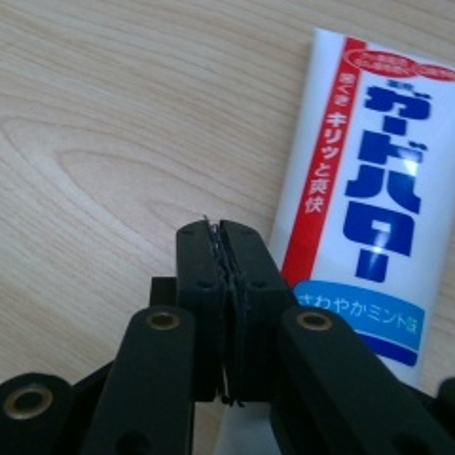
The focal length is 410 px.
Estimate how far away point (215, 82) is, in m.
0.155
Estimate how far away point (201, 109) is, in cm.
15.1
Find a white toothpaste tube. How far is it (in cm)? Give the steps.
Position in the image: (391, 109)
Endpoints: (285, 188), (449, 226)
Size in pixels = √((449 - 285)² + (226 - 188)²) = 168 px
True size ≈ 4.8 cm
Depth = focal length · true size / size in pixels = 410 · 4.8 / 168 = 11.7 cm
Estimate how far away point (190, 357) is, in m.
0.061
